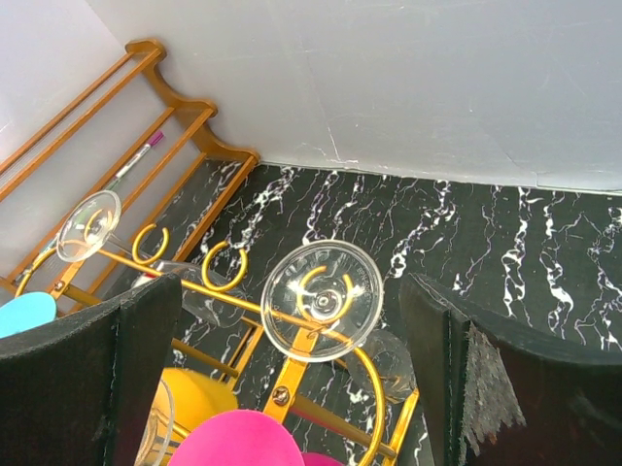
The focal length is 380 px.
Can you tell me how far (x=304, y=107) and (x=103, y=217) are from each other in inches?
18.29

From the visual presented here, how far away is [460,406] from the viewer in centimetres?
9.6

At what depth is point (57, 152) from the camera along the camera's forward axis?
69.1cm

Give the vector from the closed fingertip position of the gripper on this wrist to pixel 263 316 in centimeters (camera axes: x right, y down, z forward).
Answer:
(-1.8, 2.7, 6.1)

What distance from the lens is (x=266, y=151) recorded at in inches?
33.49

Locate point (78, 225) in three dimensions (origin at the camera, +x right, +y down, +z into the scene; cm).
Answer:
(-20.5, -1.0, 33.2)

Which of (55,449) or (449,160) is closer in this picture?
(55,449)

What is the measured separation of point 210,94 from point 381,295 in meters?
0.709

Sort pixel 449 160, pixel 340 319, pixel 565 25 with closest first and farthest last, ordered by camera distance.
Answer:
pixel 340 319 < pixel 565 25 < pixel 449 160

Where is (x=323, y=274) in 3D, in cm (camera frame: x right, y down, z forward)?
(0.6, 2.1, 21.8)

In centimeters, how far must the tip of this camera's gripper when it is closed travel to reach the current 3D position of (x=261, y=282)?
52.7

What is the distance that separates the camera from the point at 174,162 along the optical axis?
87.3cm

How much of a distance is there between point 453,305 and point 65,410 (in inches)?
3.71

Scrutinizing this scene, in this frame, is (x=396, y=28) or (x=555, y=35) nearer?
(x=555, y=35)

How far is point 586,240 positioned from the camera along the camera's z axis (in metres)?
0.515

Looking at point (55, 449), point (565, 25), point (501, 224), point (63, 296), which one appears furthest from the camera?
point (501, 224)

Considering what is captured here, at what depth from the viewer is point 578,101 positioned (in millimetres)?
482

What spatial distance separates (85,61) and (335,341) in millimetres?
776

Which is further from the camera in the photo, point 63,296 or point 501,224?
point 501,224

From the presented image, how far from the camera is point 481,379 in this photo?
0.277 feet

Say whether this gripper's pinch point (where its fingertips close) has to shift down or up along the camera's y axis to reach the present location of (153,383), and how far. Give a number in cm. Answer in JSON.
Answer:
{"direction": "down", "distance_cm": 3.0}

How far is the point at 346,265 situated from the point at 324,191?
0.539 metres

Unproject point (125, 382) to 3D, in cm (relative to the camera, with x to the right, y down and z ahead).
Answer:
(-5.0, 3.9, 10.1)

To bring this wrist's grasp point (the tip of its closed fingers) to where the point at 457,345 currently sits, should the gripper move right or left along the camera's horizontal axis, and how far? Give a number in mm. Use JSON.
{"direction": "right", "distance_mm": 45}

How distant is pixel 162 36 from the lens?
27.64 inches

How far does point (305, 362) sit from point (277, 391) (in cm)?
2.0

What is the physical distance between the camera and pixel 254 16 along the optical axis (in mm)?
589
